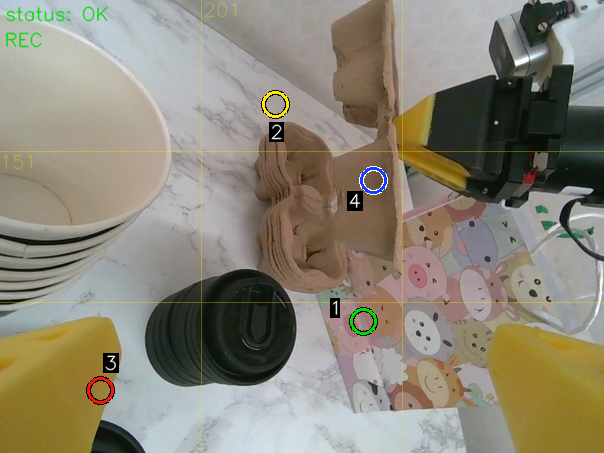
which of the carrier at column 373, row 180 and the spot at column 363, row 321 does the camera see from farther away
The spot at column 363, row 321

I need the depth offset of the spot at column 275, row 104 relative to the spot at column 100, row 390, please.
About 51.6 cm

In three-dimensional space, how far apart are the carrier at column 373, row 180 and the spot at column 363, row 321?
About 26.9 cm

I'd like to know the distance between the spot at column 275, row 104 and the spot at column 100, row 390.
About 56.7 cm

